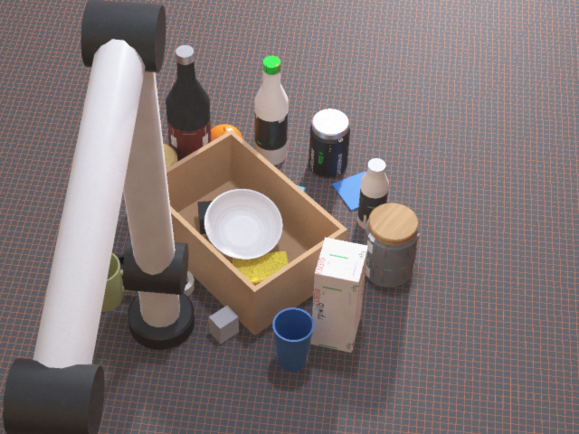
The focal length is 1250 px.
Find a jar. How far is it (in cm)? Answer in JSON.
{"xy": [328, 143], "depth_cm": 222.0}
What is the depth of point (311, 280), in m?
2.084
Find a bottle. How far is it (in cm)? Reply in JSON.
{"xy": [271, 114], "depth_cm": 221.0}
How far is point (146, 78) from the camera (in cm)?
156.5
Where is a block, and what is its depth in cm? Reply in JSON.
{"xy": [223, 324], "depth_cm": 202.4}
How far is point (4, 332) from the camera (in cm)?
205.7
